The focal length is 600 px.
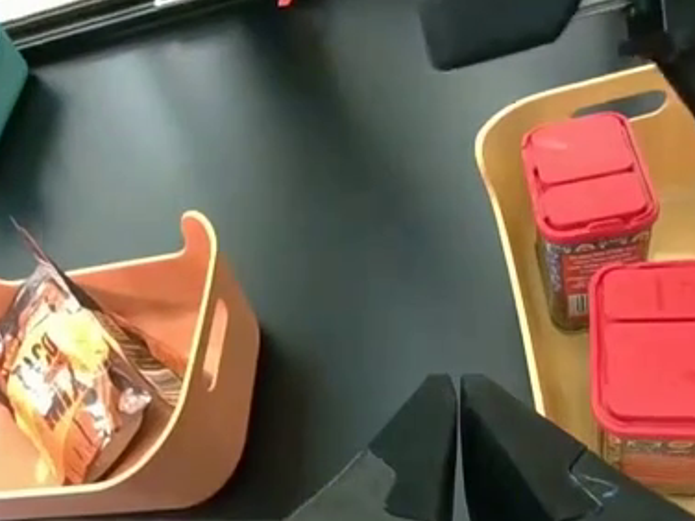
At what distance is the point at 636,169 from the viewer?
0.797 ft

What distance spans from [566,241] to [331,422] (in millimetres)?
151

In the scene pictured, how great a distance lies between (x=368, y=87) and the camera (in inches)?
18.31

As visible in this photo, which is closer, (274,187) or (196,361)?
(196,361)

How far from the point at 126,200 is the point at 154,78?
0.15 metres

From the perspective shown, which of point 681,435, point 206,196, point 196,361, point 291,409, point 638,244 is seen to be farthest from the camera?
point 206,196

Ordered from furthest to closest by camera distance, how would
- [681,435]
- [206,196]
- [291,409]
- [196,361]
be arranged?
[206,196], [291,409], [196,361], [681,435]

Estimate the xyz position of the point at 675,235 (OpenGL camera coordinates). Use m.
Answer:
(0.174, 0.013, -0.304)

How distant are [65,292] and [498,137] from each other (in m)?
0.26

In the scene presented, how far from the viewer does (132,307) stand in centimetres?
37.7

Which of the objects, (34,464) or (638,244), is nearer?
(638,244)

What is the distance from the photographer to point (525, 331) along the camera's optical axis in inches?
9.45

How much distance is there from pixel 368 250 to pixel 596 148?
156 mm

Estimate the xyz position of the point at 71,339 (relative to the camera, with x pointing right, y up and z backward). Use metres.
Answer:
(-0.154, -0.044, -0.347)

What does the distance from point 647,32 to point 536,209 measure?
0.09 meters

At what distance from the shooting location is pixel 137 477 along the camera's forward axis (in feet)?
0.79

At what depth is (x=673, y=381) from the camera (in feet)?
0.60

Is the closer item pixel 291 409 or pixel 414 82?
pixel 291 409

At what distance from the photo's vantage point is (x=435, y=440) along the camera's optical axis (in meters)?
0.07

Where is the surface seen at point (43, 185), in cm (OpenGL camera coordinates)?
(-25.3, 6.2, -52.8)

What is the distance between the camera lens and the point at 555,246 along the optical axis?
0.800ft

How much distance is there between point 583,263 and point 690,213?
107 millimetres

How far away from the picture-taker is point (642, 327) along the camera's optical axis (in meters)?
0.20
